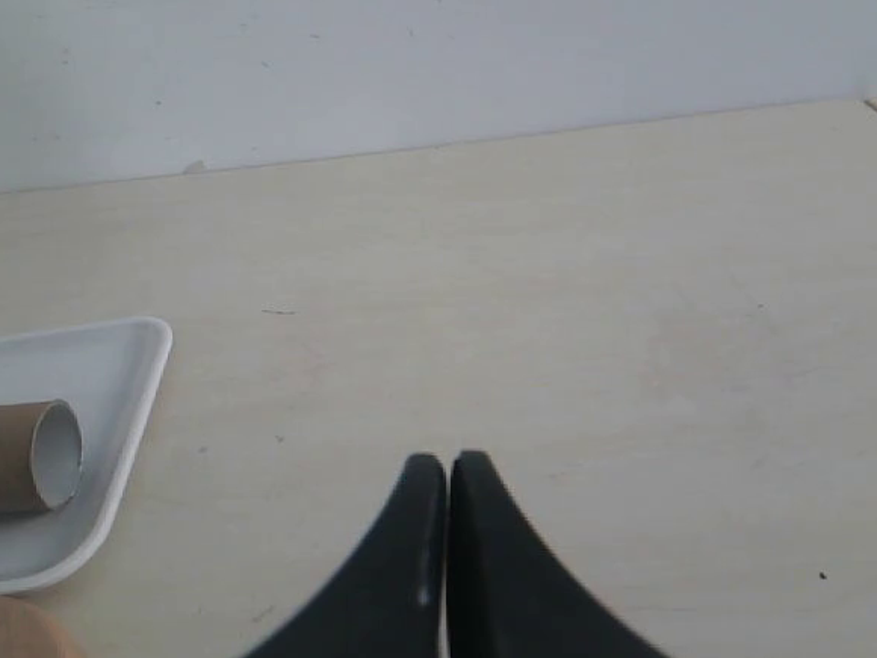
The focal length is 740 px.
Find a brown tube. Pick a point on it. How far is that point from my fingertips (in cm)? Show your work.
Where the fingertips would meet: pixel (449, 506), depth ≈ 12.0 cm
Brown tube: pixel (26, 445), depth ≈ 32.6 cm
Forward = object depth − fingertip depth = 32.6 − 12.0 = 20.6 cm
Right of the fingertips ≈ -18.4 cm
Down from the fingertips ≈ 2.7 cm
Straight-line distance = √(forward² + right² + down²) = √(20.6² + (-18.4)² + 2.7²) = 27.8 cm
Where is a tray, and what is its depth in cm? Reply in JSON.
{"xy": [103, 368], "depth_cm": 44.3}
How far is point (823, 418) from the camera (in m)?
0.353
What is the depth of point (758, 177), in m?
0.552
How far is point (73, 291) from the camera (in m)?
0.527
